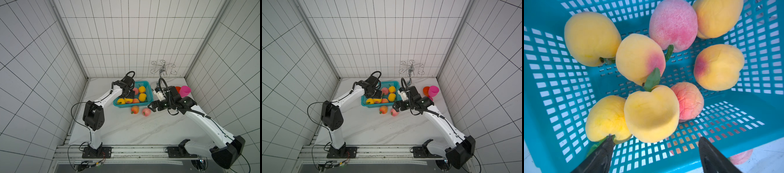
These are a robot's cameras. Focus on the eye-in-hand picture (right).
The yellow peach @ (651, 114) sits 25 millimeters from the gripper's fingertips.
